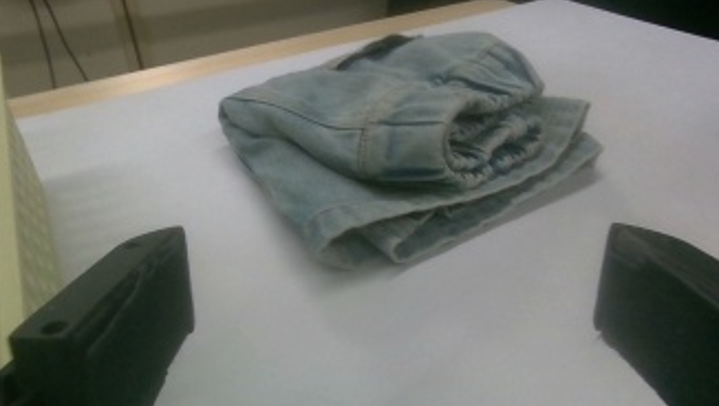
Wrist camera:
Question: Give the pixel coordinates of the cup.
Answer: I can't spot any cup.

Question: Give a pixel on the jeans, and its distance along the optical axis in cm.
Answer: (409, 135), 23.3 centimeters

